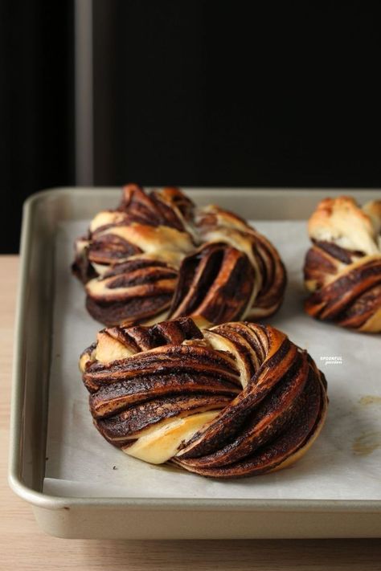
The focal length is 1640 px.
Depth of the braided chocolate brioche bun @ (205, 394) from the viewer? 769 mm.
Where along the depth axis is the spot at pixel (161, 371), counting from the camera? 773 mm.
How far is the spot at pixel (124, 239) from where the picture was taken? 924 mm.
Work out how far the spot at pixel (278, 306) is from the camera's viewpoint. 939 mm.
Work out how far the spot at pixel (96, 257) is from the camera's viewpoint. 935 mm.
